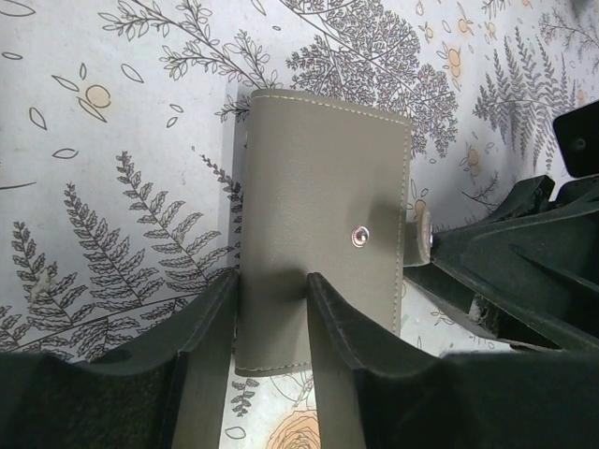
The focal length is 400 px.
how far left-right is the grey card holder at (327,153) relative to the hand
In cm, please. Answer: 2.1 cm to the right
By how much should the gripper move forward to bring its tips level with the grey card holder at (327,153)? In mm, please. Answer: 38 mm
